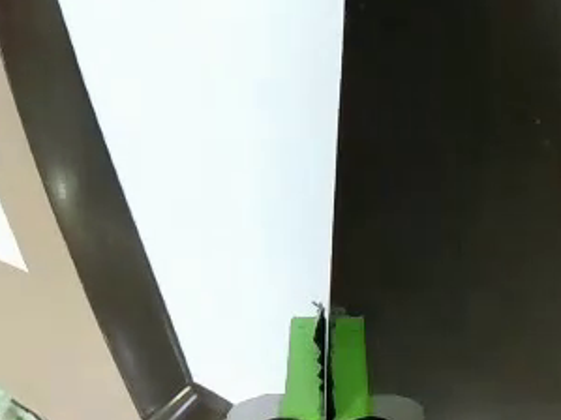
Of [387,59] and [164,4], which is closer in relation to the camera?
[387,59]

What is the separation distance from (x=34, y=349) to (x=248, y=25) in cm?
36.7

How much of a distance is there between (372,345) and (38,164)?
0.15 metres

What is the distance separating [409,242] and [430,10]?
0.253ft

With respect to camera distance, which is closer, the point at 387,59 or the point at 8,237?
the point at 387,59

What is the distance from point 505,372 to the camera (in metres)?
0.22

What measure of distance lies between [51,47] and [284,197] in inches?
4.45

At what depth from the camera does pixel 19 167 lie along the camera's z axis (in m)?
0.35

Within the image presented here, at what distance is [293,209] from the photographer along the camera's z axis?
234 millimetres

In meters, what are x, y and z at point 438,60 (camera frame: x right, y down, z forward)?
(0.042, -0.039, 0.173)

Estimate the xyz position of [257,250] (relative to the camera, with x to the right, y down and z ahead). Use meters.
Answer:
(-0.009, 0.015, 0.257)

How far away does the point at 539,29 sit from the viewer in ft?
0.50

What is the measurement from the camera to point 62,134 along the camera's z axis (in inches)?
10.76

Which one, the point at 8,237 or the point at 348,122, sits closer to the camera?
the point at 348,122

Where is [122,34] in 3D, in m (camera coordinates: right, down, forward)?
(-0.059, -0.064, 0.238)

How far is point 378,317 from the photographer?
0.783ft

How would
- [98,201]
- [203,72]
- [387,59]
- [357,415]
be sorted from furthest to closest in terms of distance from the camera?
1. [98,201]
2. [203,72]
3. [387,59]
4. [357,415]

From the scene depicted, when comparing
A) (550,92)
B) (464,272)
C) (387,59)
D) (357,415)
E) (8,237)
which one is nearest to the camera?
(357,415)

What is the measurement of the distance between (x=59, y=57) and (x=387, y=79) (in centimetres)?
14.2

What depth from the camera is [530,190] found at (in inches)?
6.93

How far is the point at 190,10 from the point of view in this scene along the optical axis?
21.4cm

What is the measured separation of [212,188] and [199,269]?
47 mm

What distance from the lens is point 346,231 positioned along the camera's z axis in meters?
0.23
